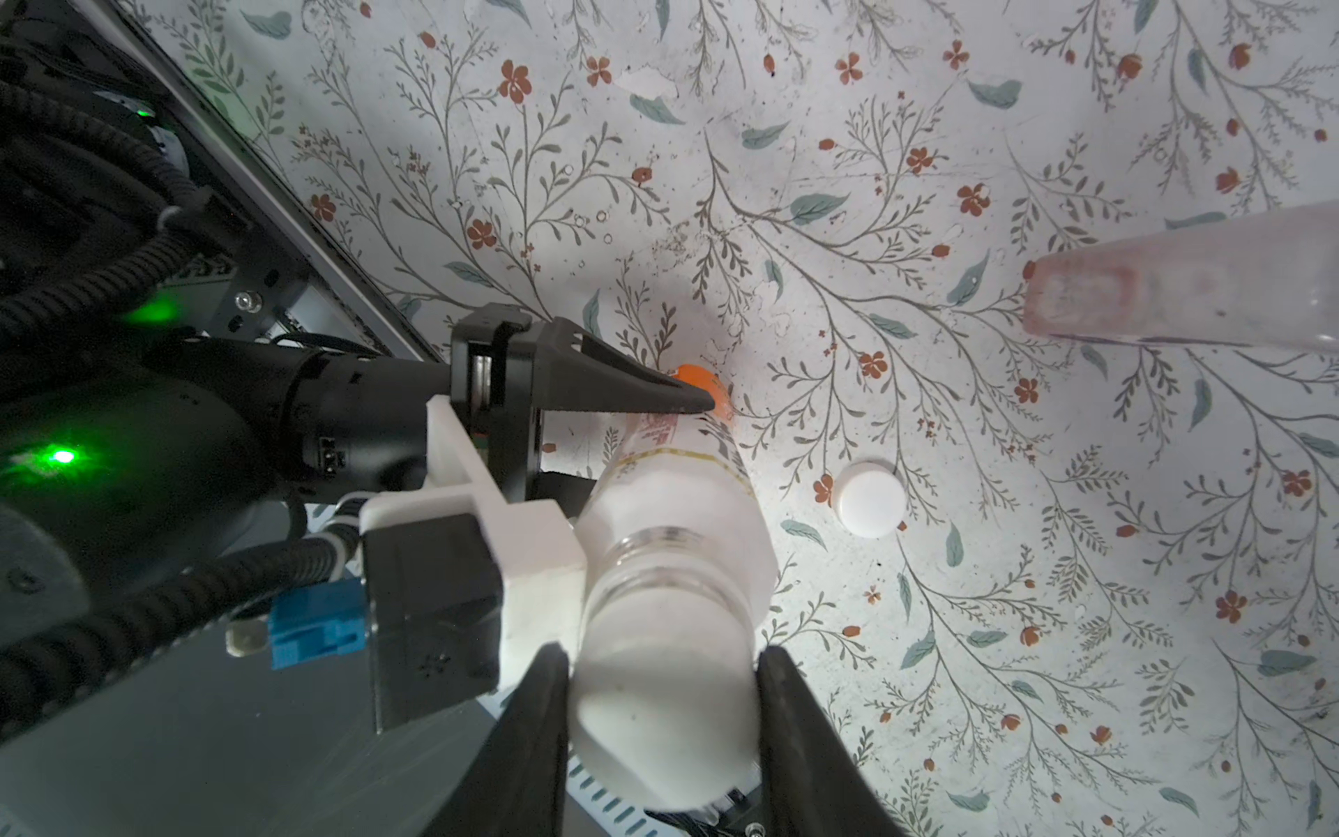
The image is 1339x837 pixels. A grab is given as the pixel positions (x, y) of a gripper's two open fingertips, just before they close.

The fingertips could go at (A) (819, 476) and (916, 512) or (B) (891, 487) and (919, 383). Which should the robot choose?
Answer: A

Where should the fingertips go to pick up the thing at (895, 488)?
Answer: [[829, 537], [903, 458]]

